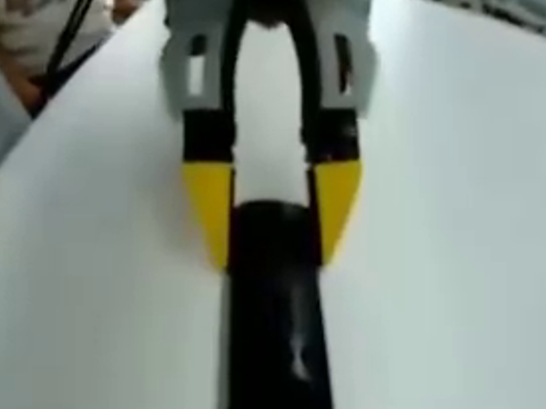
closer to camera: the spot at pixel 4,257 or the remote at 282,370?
remote at 282,370
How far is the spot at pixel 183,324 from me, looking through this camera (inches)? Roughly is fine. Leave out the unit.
7
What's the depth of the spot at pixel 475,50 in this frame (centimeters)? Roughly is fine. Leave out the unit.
48
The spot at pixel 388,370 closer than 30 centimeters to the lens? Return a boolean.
true
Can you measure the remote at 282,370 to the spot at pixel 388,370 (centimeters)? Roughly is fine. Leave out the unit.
5
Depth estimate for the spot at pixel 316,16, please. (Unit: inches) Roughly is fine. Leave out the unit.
7
